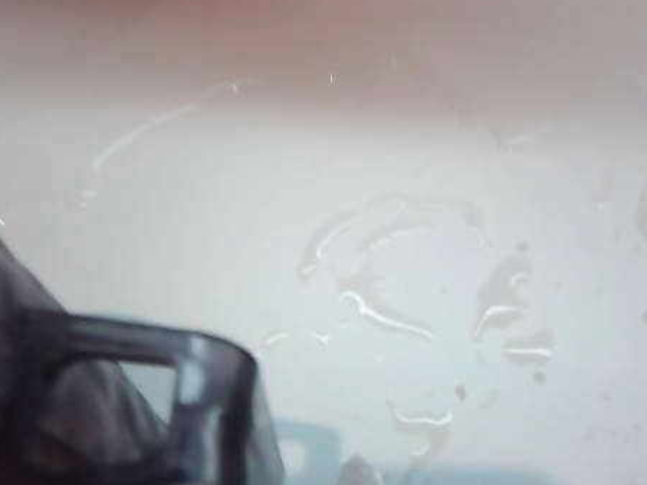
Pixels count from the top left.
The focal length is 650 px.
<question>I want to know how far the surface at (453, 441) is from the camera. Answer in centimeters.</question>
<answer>15.1</answer>
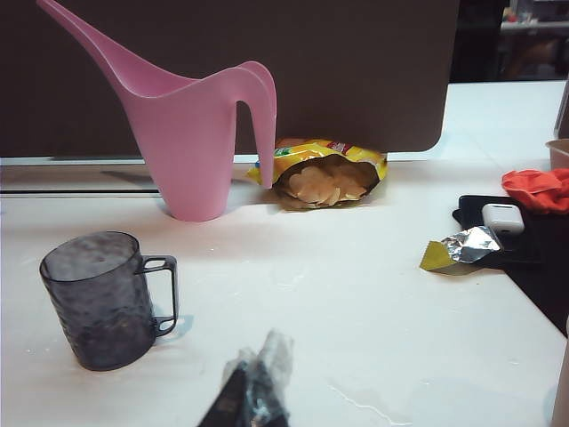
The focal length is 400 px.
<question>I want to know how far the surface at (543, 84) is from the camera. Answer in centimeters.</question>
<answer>134.3</answer>
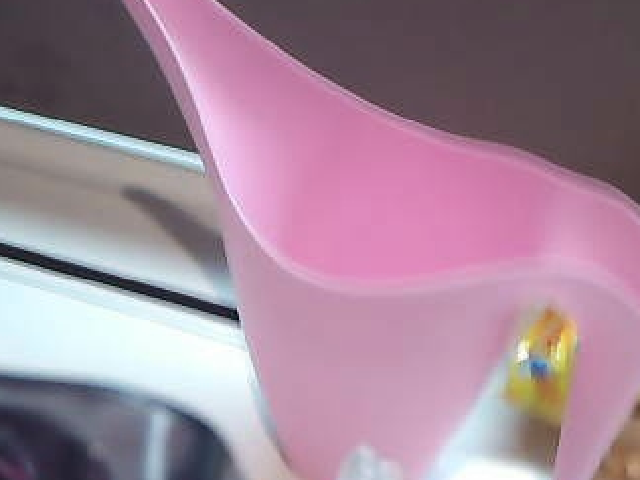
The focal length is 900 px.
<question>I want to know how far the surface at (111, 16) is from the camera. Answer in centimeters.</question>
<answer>64.2</answer>
